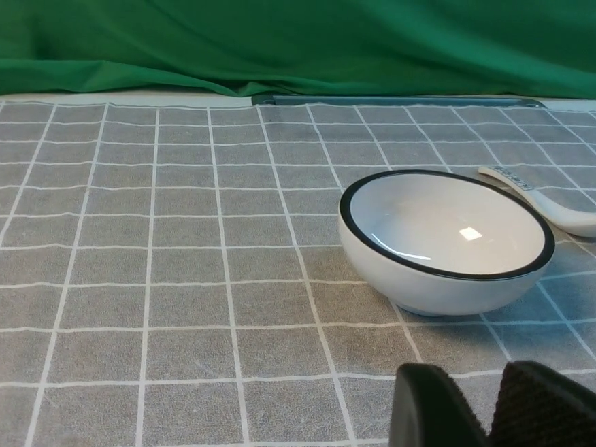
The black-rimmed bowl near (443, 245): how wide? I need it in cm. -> 11.0 cm
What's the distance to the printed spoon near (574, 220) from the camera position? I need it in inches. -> 16.7 in
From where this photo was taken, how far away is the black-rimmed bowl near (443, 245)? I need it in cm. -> 36.4 cm
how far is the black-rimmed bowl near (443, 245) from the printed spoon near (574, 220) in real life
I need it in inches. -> 4.9 in
